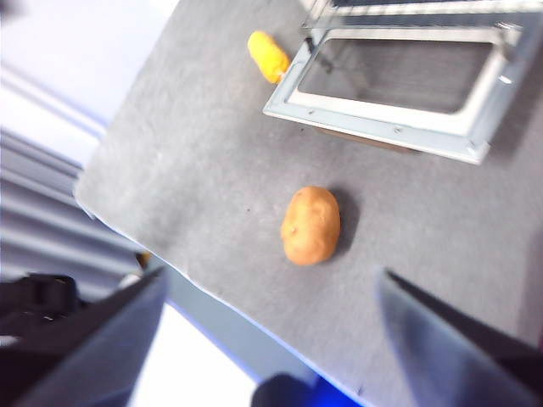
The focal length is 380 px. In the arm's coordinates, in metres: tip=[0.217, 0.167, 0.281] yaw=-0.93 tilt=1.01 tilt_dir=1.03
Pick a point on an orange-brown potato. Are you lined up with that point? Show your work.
Orange-brown potato: pixel (310, 228)
Spot straight below the gripper: (437, 368)
Offset right in the picture ≈ -0.090 m
Offset up in the picture ≈ 0.133 m
Picture right, in the arm's axes = (cos(yaw), sin(yaw)) = (cos(-0.93), sin(-0.93)) = (0.598, -0.802)
Picture up, in the arm's axes = (-sin(yaw), cos(yaw)) = (0.802, 0.598)
Move = offset right × picture right + offset up × picture up = -0.090 × (0.598, -0.802) + 0.133 × (0.802, 0.598) = (0.053, 0.152) m
Goal = tip + move = (0.217, 0.167) + (0.053, 0.152) = (0.270, 0.319) m
Distance to move = √(0.053² + 0.152²) = 0.161 m
Lined up (within 0.02 m)? 0.161 ≥ 0.02, so no
